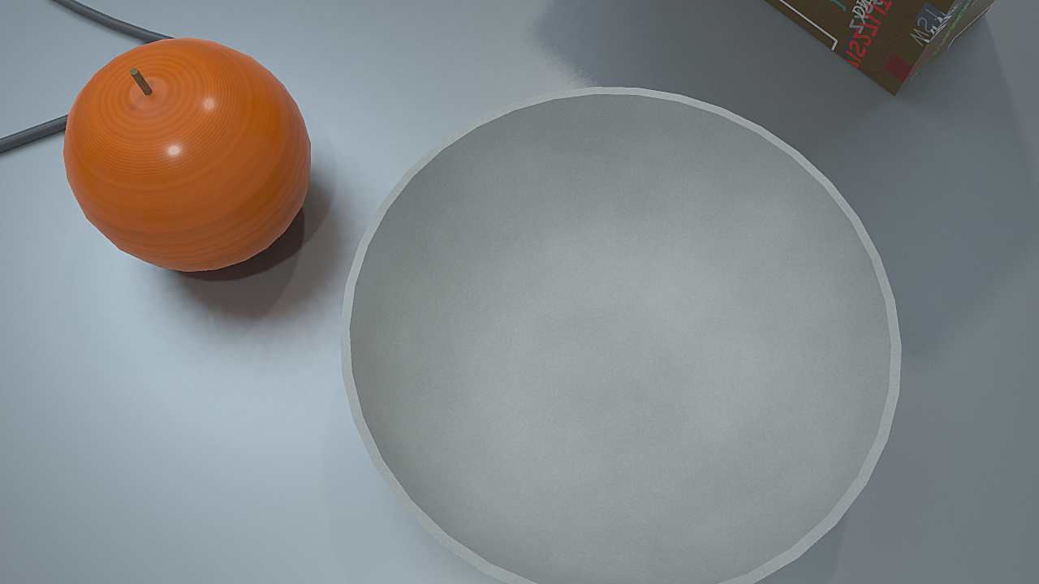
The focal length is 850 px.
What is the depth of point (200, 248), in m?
0.28
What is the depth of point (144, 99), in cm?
26.3
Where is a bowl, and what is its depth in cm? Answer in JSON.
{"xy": [620, 343], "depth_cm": 30.1}
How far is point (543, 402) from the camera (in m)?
0.29
